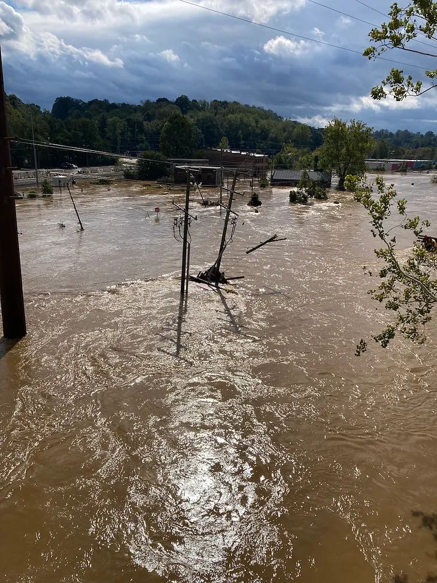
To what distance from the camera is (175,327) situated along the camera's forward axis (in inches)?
552

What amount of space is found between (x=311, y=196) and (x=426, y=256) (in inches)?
1969

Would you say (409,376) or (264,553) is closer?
(264,553)

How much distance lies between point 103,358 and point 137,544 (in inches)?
245

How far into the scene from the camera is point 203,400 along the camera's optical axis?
9.99 m

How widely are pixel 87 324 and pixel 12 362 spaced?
9.94ft

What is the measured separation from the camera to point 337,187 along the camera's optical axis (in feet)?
221

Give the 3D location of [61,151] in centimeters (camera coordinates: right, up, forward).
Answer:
(-2953, 2631, 7812)

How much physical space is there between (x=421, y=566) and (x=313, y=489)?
195cm

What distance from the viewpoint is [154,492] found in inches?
286

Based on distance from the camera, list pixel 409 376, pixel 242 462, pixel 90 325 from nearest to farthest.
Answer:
1. pixel 242 462
2. pixel 409 376
3. pixel 90 325

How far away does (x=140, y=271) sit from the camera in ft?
69.1

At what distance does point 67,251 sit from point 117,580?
2173cm

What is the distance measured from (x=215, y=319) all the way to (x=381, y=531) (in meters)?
9.06

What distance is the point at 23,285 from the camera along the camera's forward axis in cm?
1852

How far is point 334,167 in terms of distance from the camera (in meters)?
66.2

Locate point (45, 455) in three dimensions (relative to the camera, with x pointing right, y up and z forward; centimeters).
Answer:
(-339, -320, 810)

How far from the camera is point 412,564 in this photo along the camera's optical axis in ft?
20.1

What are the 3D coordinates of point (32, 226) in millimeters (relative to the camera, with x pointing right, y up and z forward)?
(-14702, 5144, 32656)

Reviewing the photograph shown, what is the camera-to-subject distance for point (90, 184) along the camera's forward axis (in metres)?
62.4

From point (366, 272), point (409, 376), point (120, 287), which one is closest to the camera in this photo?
point (409, 376)

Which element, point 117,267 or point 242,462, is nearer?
point 242,462
